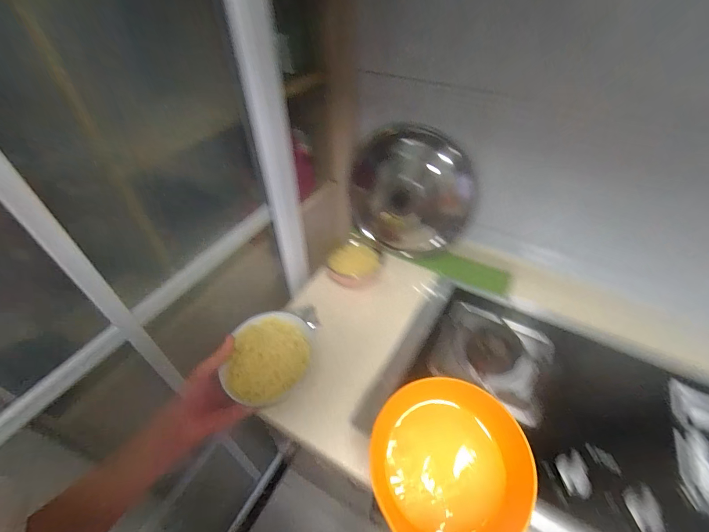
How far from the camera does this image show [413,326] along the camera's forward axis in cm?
79.3

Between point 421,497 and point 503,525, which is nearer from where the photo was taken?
point 503,525

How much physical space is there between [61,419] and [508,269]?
96.6 cm

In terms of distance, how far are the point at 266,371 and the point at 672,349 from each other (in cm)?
92.8

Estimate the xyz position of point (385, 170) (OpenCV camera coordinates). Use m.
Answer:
(0.083, -0.258, 0.898)

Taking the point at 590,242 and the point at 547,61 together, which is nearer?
the point at 547,61

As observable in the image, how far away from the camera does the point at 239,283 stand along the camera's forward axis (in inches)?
28.51

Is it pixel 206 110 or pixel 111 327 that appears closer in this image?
pixel 111 327

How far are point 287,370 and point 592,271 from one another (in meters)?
0.80

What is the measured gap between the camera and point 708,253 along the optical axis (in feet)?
2.32

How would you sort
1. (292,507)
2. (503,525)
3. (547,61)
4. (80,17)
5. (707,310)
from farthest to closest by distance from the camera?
(292,507), (707,310), (547,61), (80,17), (503,525)

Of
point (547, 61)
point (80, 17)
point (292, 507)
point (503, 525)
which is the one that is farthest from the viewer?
point (292, 507)

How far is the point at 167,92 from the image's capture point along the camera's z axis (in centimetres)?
54.1

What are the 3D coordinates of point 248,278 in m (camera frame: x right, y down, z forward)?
(-0.233, 0.027, 0.735)

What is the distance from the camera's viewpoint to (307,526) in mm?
1119

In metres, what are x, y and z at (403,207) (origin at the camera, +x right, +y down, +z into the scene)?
(0.138, -0.162, 0.931)

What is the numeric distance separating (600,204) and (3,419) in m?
1.11

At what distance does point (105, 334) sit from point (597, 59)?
950 millimetres

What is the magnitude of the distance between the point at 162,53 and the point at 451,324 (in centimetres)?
72.8

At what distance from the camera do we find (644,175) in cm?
71.1

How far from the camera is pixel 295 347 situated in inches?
16.90

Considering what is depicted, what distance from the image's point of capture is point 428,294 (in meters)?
0.85

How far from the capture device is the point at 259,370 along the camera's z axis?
0.42 meters
